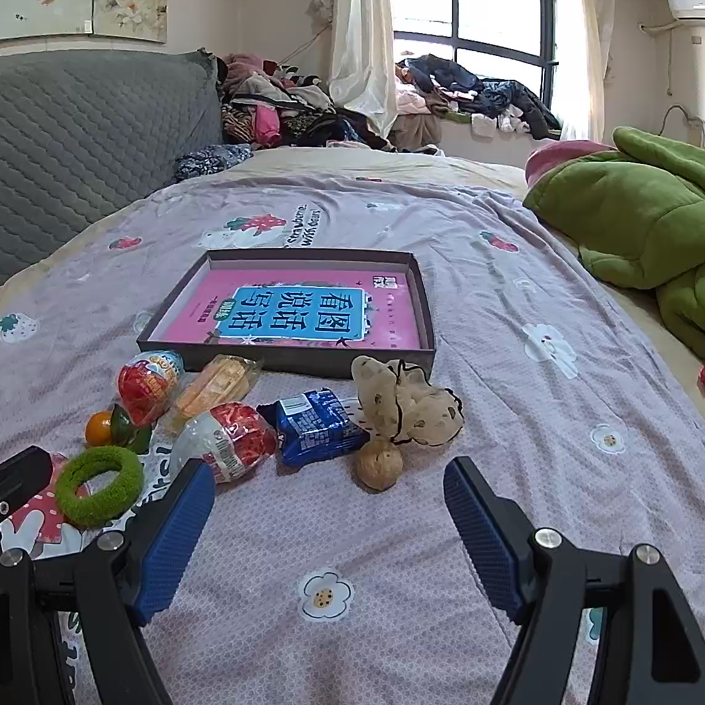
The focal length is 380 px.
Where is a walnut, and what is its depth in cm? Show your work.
Position in the image: (380, 465)
Edges: (360, 483), (397, 446)
Size in pixels = sqrt((397 - 360)**2 + (483 - 446)**2) = 52 px
Real size ~ 3.5 cm
Depth = focal length * real size / size in pixels = 380 * 3.5 / 52 = 25.6 cm
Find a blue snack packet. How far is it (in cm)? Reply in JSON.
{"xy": [317, 428], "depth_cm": 26.3}
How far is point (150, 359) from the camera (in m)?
0.300
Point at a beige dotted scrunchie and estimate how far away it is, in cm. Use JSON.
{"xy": [406, 404], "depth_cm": 24.2}
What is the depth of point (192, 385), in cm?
30.9
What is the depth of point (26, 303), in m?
0.455
